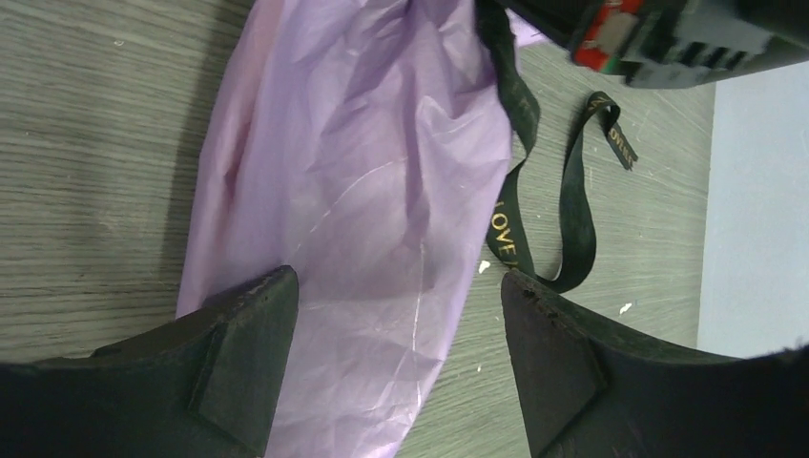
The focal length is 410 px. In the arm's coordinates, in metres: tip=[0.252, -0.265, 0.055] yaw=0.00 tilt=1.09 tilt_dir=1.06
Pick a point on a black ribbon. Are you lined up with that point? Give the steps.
Black ribbon: pixel (507, 240)
Spot straight below the gripper: (397, 280)
Gap right in the image ≈ 0.115 m
Gap up in the image ≈ 0.013 m
Image right, in the arm's axes = (cos(yaw), sin(yaw)) = (cos(0.00), sin(0.00)) = (1.000, 0.000)
Image up, in the arm's axes = (-sin(yaw), cos(yaw)) = (0.000, 1.000)
Move = gap right * image right + gap up * image up = 0.115 * (1.000, 0.000) + 0.013 * (0.000, 1.000) = (0.115, 0.013) m
New position = tip + move = (0.252, -0.265) + (0.115, 0.013) = (0.367, -0.252) m
Distance to move = sqrt(0.115^2 + 0.013^2) = 0.116 m
Lined up (within 0.02 m)? 0.116 >= 0.02, so no
